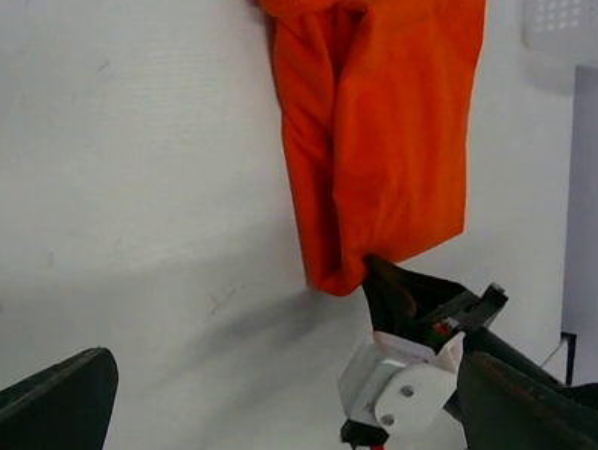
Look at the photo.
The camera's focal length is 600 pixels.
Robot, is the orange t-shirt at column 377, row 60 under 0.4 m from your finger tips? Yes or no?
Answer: Yes
